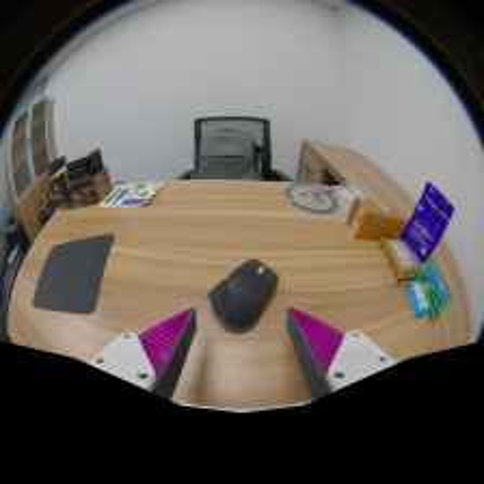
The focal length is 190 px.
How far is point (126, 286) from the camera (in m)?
0.27
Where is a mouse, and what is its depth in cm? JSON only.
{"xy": [238, 301], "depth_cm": 23.3}
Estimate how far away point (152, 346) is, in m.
0.09
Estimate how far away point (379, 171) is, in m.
0.84
